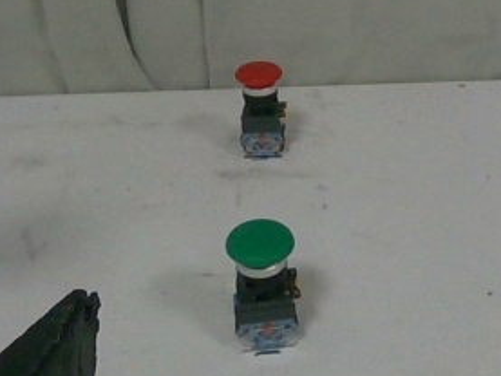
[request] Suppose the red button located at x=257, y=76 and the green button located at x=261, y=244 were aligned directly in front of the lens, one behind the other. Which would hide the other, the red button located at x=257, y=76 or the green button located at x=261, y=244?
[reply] the green button
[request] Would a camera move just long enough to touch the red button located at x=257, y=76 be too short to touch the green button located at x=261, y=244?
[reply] no
